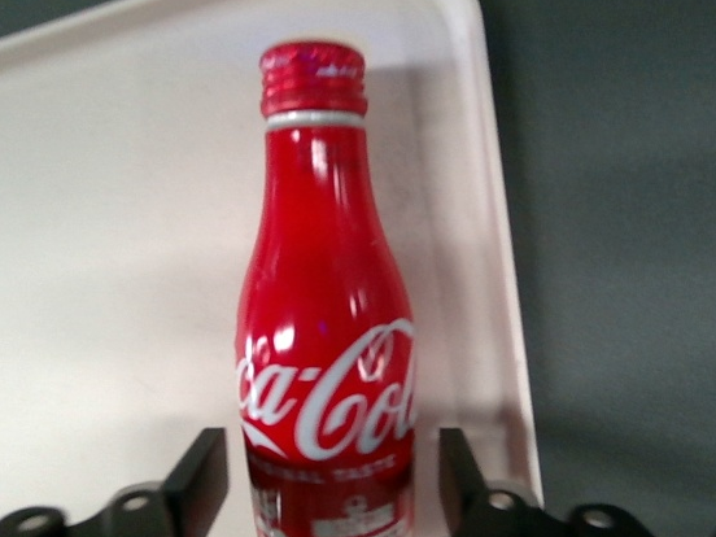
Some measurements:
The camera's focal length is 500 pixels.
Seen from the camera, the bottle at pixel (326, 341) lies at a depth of 12.3 centimetres.
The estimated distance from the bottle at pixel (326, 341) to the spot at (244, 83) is 10.6 centimetres.
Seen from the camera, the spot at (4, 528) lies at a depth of 9.5 centimetres.
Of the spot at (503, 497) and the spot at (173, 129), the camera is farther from the spot at (173, 129).
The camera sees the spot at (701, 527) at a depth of 16.1 centimetres.
